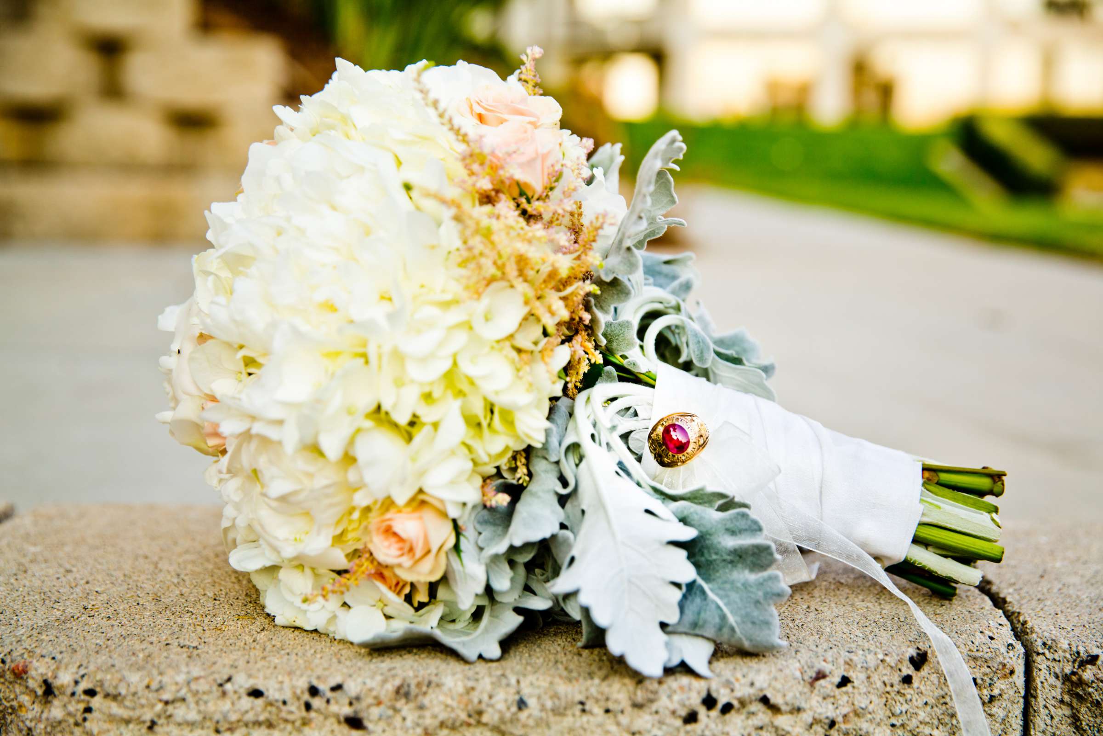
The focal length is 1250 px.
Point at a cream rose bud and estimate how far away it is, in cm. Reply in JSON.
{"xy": [517, 130], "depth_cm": 48.2}
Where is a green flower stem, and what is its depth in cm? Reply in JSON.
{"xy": [958, 543], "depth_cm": 53.8}
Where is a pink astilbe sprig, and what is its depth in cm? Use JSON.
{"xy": [530, 235], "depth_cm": 46.5}
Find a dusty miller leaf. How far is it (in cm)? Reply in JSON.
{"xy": [624, 555], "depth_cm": 46.0}
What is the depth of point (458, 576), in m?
0.477
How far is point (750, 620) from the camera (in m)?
0.469
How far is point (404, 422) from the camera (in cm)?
44.8
